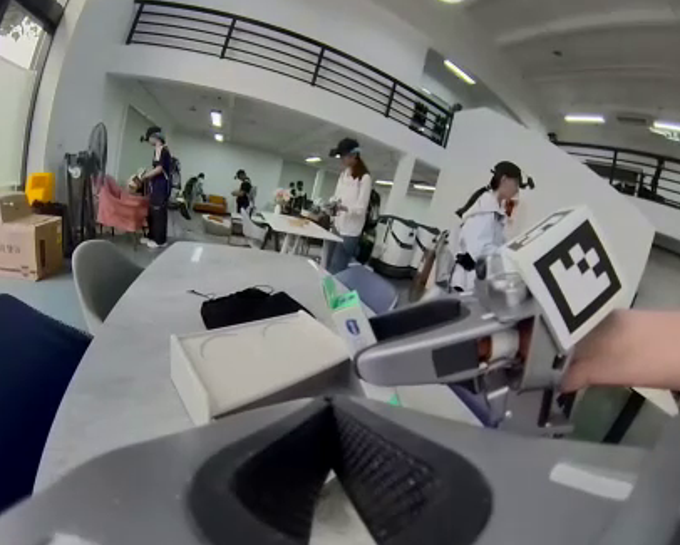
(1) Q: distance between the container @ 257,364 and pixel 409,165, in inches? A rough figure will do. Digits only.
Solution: 200
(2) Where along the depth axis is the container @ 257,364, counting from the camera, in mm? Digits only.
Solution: 307
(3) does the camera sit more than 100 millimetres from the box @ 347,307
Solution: Yes
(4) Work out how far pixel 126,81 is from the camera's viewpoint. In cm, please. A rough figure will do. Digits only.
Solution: 258
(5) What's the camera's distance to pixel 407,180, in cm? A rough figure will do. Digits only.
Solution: 473
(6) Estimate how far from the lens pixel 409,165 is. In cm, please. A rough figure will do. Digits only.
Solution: 465
